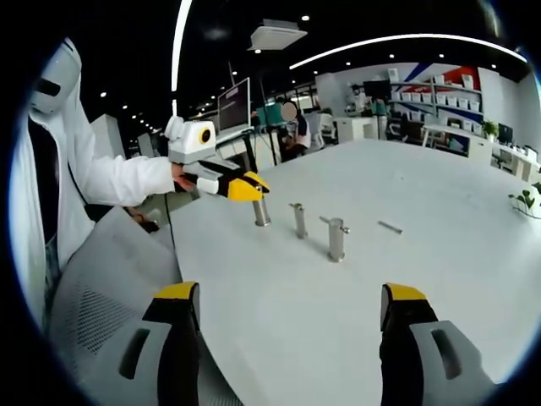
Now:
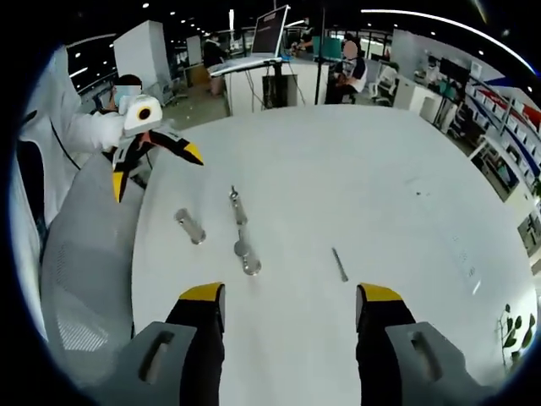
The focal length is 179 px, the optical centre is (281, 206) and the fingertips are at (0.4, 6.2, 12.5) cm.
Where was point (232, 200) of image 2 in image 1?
[297, 209]
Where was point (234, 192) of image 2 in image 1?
[296, 203]
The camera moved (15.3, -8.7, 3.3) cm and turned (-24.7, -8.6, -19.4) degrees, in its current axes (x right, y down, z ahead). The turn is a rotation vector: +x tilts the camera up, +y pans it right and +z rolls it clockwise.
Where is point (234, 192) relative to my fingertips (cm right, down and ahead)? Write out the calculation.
In image 1: (296, 203)
Lens distortion: small
Without the rotation = (296, 203) rotated by (24.7, 8.6, 19.4) degrees = (341, 132)
Parallax in x = 341 - 234 = 107 px
Pixels from centre = 341 - 281 = 60 px
Depth = (focal length * move right - pixels from centre * move ahead) / parallax = (179 * 15.3 - 60 * 3.3) / 107 = (2738.7 - 198) / 107 = 2540.7 / 107 = 23.7 cm
Right of the camera: about -6.4 cm
Down from the camera: about -1.9 cm
From the fingertips = (right, down, depth) - fingertips = (-6.4, -1.9, 23.7) - (0.4, 6.2, 12.5) = (-6.8, -8.1, 11.2) cm
Between the fingers? no
